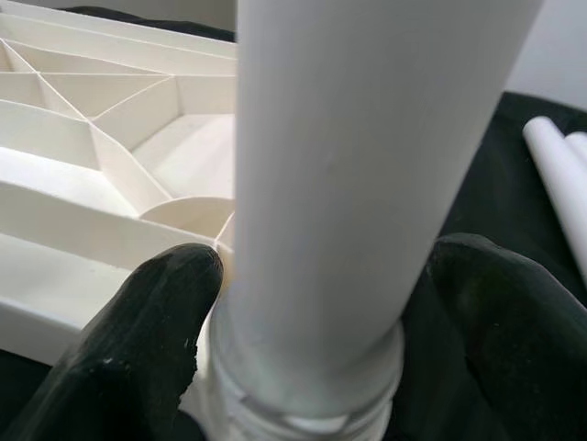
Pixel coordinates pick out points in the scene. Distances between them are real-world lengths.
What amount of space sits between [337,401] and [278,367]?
0.01 m

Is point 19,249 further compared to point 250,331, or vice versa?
point 19,249

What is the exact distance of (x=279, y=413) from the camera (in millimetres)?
80

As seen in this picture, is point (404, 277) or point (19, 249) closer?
point (404, 277)

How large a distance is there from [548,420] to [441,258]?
35 millimetres

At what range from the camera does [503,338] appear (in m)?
0.07

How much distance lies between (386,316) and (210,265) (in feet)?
0.13

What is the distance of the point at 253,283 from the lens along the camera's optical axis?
0.07m

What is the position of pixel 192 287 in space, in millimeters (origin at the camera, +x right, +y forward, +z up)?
(-21, 77, -15)

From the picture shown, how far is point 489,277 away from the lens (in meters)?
0.07

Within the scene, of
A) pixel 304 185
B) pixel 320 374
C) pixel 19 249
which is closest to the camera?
pixel 304 185

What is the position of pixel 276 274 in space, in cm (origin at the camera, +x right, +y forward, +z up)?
(-0.3, 6.2, -1.0)

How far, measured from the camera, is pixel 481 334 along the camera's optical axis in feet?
0.25

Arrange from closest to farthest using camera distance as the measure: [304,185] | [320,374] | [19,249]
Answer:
[304,185]
[320,374]
[19,249]

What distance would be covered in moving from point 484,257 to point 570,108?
44.0cm

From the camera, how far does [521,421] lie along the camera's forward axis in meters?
0.06

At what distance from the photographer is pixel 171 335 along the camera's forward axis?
6.7 centimetres

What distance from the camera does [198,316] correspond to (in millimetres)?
79

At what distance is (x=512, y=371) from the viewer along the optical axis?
0.07 metres

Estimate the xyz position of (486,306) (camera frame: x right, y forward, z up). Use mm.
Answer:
(39, 75, -18)

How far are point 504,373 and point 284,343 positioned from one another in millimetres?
41

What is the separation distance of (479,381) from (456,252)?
1.09 inches
